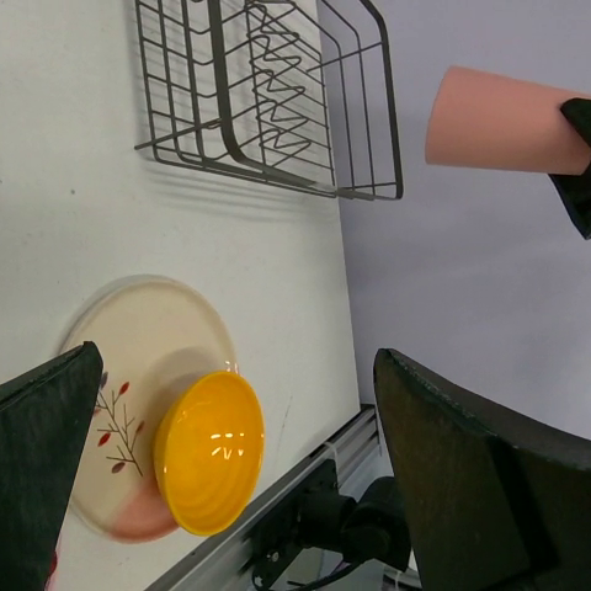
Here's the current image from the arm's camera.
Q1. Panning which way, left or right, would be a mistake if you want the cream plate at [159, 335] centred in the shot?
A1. right

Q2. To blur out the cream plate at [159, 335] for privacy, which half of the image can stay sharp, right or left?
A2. right

